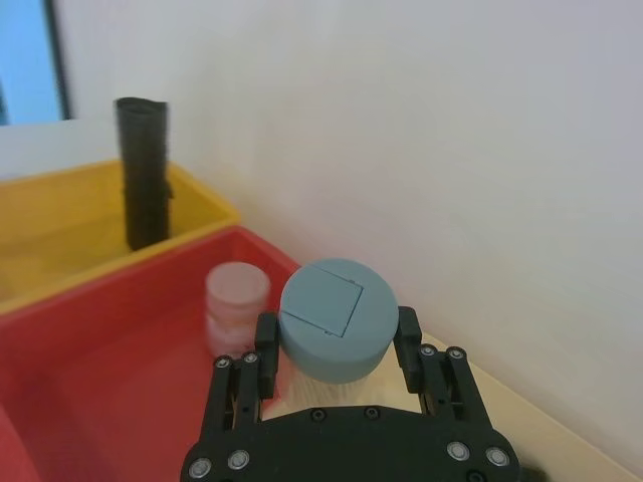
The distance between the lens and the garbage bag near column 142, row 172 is 36 centimeters.
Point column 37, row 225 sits 41 centimeters from the camera.
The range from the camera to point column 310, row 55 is 35 centimeters.
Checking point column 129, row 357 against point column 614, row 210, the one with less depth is point column 614, row 210.
